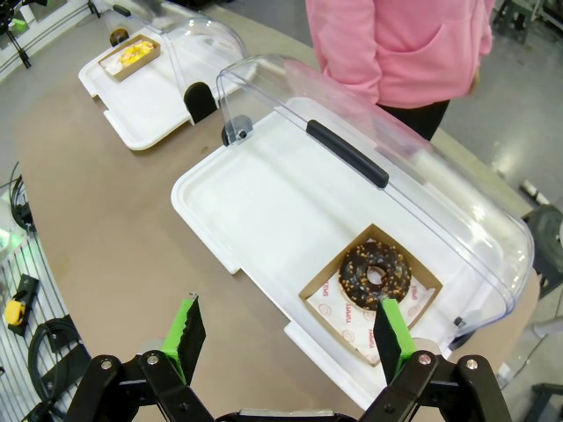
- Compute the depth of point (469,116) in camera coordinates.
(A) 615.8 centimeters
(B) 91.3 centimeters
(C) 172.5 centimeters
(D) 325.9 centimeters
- C
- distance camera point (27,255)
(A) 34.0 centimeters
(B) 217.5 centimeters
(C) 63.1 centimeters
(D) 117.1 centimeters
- C
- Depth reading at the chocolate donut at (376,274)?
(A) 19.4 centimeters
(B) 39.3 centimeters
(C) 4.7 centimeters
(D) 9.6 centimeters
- B
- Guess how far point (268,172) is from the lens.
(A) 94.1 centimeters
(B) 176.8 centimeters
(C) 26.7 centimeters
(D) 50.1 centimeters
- D
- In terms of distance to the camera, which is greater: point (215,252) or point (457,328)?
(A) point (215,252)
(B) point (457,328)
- A
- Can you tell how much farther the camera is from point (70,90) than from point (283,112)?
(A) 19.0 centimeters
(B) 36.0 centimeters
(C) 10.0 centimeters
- B
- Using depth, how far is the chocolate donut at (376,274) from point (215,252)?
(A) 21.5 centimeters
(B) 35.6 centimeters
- A
